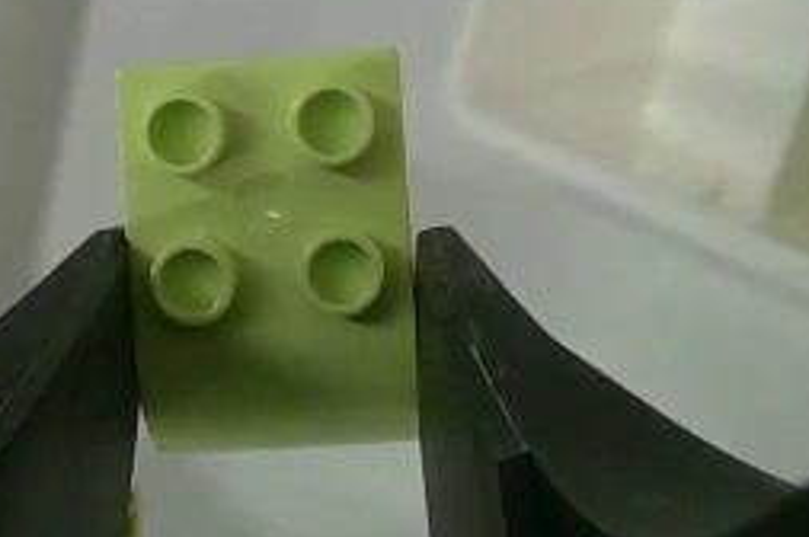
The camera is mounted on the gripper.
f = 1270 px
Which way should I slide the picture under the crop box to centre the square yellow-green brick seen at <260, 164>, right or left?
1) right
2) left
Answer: 1) right
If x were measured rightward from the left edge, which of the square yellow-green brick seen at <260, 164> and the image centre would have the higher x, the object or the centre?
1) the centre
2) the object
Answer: 1) the centre
